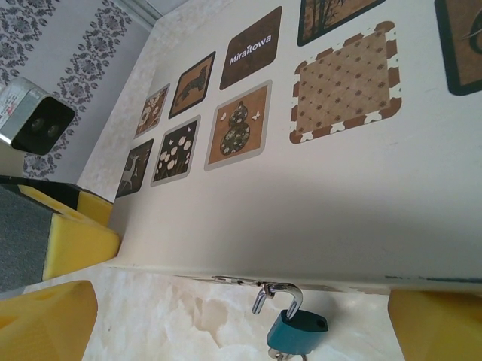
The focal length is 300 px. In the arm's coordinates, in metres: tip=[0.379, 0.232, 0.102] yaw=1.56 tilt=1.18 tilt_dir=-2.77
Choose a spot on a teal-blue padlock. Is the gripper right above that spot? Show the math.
Teal-blue padlock: at (298, 330)
Where the gripper would land: (363, 323)
Offset right in the picture ≈ -0.022 m
Offset up in the picture ≈ -0.003 m
Picture right, in the arm's axes = (cos(yaw), sin(yaw)) = (cos(1.56), sin(1.56)) = (0.011, 1.000)
Picture up, in the arm's axes = (-sin(yaw), cos(yaw)) = (-1.000, 0.011)
Move = offset right × picture right + offset up × picture up = -0.022 × (0.011, 1.000) + (-0.003) × (-1.000, 0.011) = (0.003, -0.022) m
Target = tip + move = (0.379, 0.232) + (0.003, -0.022) = (0.382, 0.210) m
Distance to move = √(0.003² + (-0.022)²) = 0.022 m
Lined up (within 0.02 m)? 0.022 ≥ 0.02, so no
